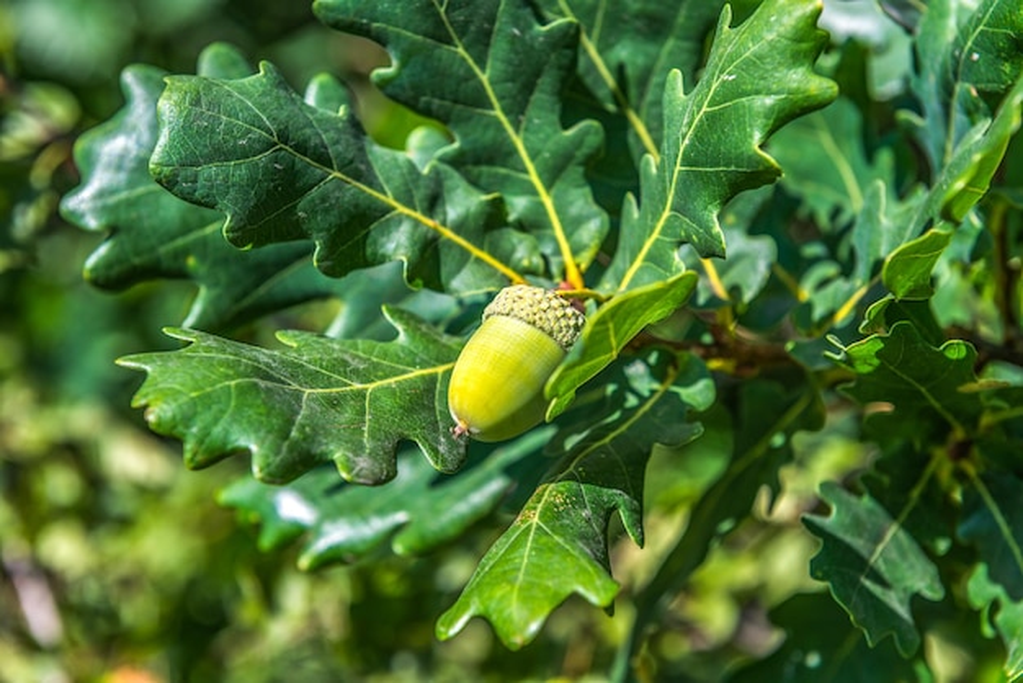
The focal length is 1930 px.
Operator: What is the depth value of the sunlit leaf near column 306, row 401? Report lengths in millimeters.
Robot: 329 mm
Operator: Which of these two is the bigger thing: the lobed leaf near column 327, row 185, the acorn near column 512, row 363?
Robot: the lobed leaf
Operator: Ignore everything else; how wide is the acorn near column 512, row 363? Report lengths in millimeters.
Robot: 15 mm
